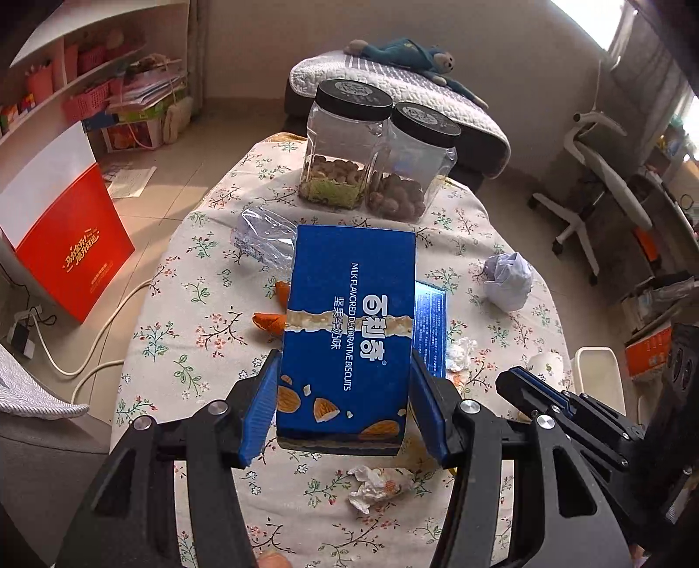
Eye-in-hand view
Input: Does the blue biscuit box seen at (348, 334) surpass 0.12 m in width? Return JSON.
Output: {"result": false}
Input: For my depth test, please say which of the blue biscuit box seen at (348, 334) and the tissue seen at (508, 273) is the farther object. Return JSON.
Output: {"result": "tissue"}
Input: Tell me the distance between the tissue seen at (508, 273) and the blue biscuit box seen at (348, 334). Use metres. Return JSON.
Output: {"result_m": 0.287}
